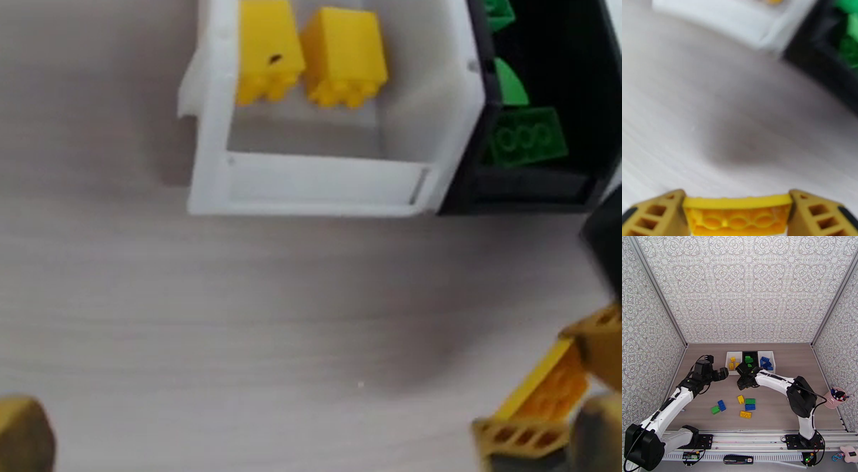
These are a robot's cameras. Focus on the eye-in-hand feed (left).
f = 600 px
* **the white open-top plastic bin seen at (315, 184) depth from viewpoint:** 256mm
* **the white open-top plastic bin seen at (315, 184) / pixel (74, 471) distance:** 167mm
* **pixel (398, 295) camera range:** 307mm
